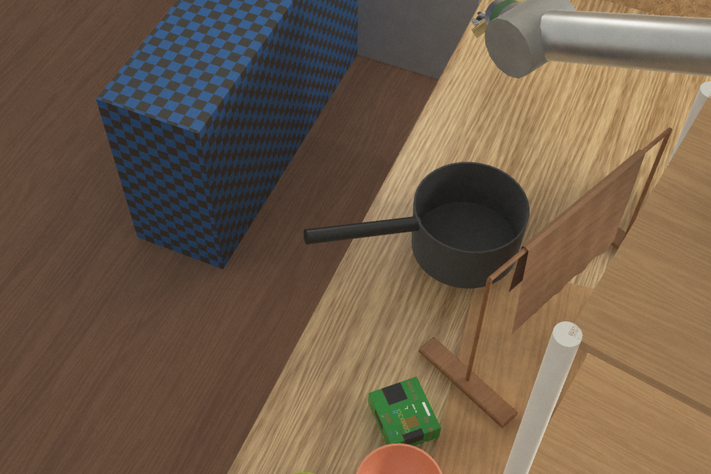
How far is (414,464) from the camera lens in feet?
4.027

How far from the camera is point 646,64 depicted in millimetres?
1285

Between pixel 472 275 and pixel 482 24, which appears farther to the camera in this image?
pixel 482 24

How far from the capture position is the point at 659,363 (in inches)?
25.07

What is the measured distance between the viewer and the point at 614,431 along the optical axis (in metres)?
0.935

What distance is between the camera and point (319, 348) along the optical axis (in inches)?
53.03

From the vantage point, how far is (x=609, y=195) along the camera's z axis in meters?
1.215

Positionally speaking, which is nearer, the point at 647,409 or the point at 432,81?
the point at 647,409

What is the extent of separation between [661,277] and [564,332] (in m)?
0.088

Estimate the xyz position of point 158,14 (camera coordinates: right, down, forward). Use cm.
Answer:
(-57.9, -65.5, 277.5)

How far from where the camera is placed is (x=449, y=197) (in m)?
1.486

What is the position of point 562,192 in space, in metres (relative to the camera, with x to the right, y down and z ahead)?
(0.334, -0.071, 1.520)

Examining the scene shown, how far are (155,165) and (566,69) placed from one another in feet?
2.883

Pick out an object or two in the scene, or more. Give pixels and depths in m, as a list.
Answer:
- box [404, 413]: 1.252 m

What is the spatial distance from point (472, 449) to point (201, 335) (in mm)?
1014

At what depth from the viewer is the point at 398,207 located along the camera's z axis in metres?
1.499

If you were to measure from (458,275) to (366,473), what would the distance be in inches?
12.96

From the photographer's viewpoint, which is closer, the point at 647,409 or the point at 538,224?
the point at 647,409
